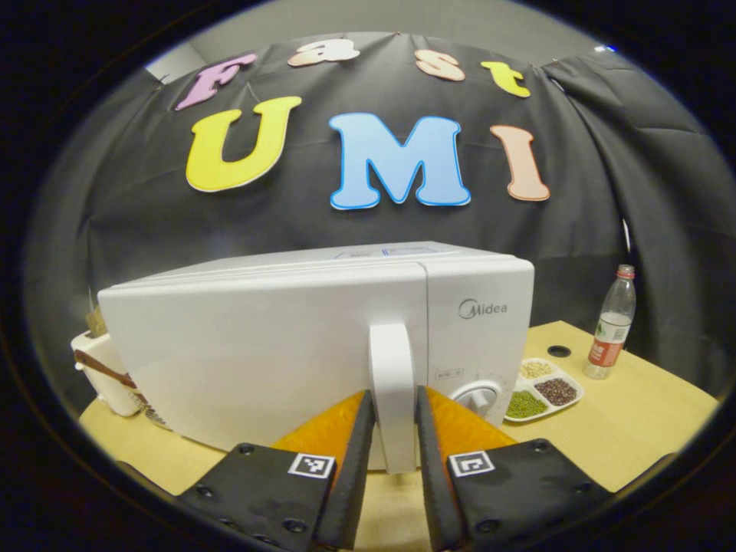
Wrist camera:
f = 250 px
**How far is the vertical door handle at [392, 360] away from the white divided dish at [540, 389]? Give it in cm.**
36.1 centimeters

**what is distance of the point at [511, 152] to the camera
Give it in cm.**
57.4 centimeters

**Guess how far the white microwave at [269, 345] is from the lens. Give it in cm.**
13.9 centimeters

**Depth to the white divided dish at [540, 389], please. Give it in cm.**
28.8 centimeters

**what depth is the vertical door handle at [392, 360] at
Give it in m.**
0.115 meters

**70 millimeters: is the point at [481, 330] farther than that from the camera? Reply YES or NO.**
YES

